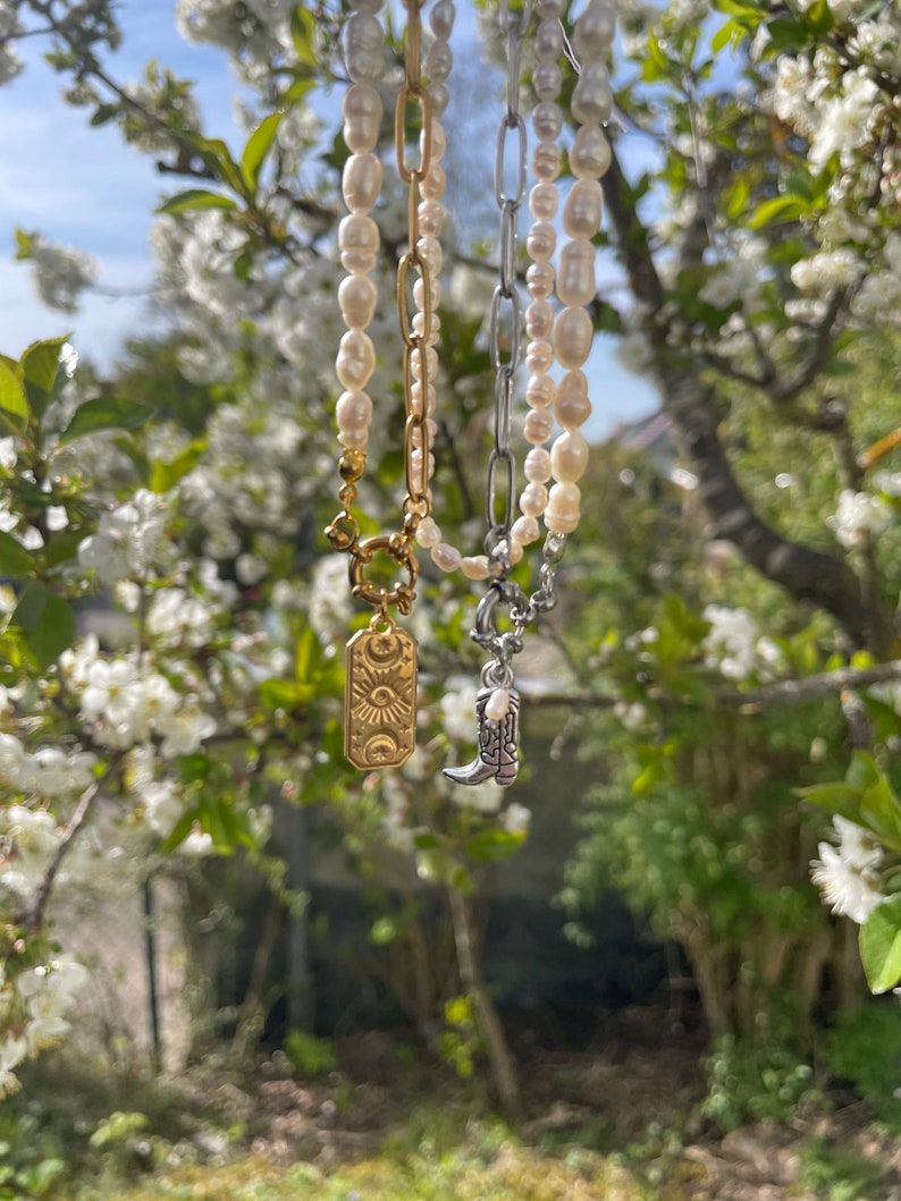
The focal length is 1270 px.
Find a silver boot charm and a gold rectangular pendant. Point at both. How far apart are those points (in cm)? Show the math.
Silver boot charm: at (493, 742), depth ≈ 20.5 cm
Gold rectangular pendant: at (380, 698), depth ≈ 20.8 cm
Offset in the image plane ≈ 2.0 cm
Depth offset = 20.8 − 20.5 = 0.3 cm
Total distance = √(offset in the image plane² + depth offset²) = √(2.0² + 0.3²) = 2.0 cm
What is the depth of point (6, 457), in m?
0.251
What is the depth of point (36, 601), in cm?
24.7
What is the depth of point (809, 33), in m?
0.260
